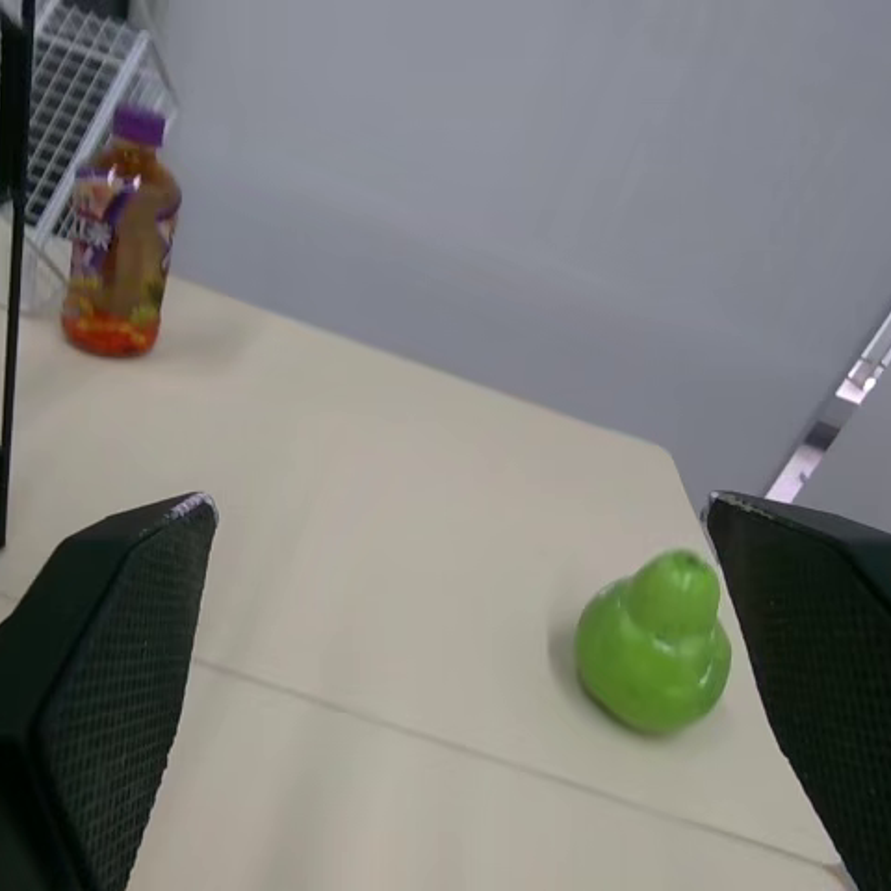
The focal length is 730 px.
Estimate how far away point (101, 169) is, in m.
0.42
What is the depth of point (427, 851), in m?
0.25
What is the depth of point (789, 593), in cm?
8.2
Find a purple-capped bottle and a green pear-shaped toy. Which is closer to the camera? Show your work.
Purple-capped bottle: at (117, 232), depth: about 43.0 cm
Green pear-shaped toy: at (656, 643), depth: about 30.7 cm
Compare the depths: 30.7 < 43.0
Answer: green pear-shaped toy
